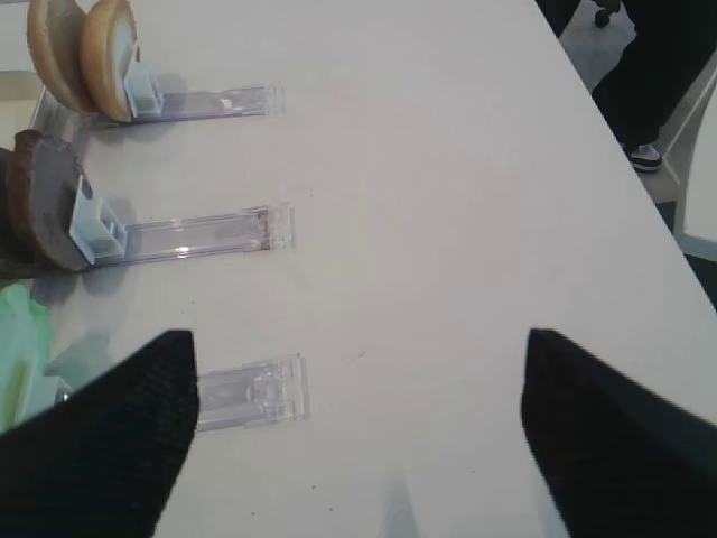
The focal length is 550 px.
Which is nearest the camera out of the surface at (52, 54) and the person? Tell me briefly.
I'd say the surface at (52, 54).
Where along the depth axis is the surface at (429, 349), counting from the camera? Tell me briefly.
The depth is 31.5 centimetres.
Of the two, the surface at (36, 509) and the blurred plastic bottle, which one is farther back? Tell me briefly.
I don't see the blurred plastic bottle anywhere in the frame.
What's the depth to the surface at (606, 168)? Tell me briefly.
Roughly 41.2 centimetres.
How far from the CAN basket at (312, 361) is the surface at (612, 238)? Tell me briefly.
I can't spot any CAN basket.
